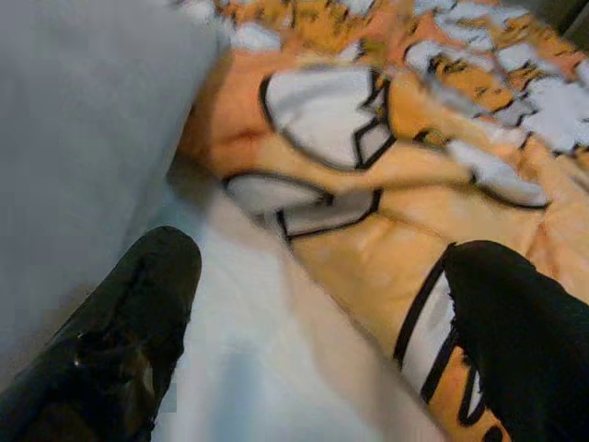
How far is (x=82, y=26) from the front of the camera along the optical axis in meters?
0.161

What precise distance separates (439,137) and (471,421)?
161 mm

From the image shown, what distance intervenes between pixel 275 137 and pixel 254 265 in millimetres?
84

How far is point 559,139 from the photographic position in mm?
442

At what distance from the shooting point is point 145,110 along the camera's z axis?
7.19 inches

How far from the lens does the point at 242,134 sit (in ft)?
0.820

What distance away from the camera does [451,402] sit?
0.186 meters

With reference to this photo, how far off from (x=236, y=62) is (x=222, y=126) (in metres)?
0.056

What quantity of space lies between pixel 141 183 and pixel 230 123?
9.2cm

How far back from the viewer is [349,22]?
53.2cm

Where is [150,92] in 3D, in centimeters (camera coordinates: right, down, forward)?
(-7.1, -6.3, 18.6)

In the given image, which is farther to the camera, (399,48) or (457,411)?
(399,48)

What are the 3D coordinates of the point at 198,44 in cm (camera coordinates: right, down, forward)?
(-5.8, -10.6, 22.8)

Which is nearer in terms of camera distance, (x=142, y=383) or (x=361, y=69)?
(x=142, y=383)

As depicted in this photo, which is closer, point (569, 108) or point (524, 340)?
point (524, 340)

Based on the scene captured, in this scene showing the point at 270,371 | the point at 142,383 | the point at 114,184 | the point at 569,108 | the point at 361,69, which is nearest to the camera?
the point at 142,383

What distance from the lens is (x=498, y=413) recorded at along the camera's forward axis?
3.02 inches

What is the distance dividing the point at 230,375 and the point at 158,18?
198 mm

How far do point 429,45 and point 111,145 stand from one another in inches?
20.69

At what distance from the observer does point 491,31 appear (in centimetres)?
65.3

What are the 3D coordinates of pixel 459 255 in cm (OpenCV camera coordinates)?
(4.3, 0.9, 9.7)

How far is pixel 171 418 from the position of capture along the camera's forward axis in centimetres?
18.6

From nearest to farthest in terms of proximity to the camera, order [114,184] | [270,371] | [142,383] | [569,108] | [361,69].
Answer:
1. [142,383]
2. [114,184]
3. [270,371]
4. [361,69]
5. [569,108]
